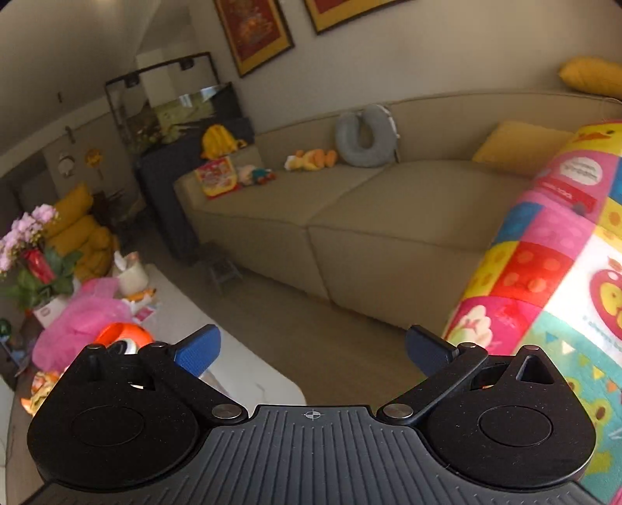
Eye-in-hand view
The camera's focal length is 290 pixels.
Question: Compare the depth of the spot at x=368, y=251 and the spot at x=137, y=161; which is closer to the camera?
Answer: the spot at x=368, y=251

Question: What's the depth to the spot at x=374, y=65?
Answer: 124.5 centimeters

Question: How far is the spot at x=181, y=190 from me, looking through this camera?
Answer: 177.6 centimeters

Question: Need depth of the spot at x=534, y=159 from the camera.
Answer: 62.9 centimeters

